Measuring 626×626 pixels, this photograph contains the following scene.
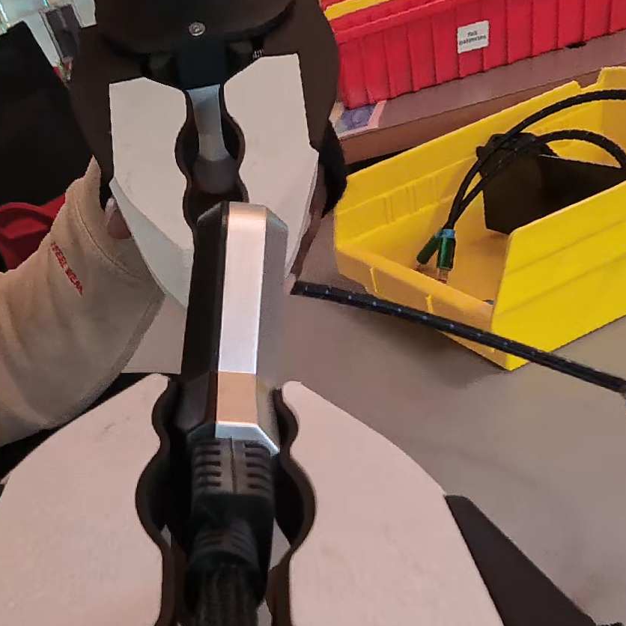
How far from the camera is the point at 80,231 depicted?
0.358 m

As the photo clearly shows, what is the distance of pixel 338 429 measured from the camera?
0.108 metres

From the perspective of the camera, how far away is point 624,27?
0.959m

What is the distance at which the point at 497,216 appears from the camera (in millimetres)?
596

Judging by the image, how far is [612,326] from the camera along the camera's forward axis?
0.449 meters

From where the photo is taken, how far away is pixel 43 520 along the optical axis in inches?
3.08

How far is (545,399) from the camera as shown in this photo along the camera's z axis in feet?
1.296
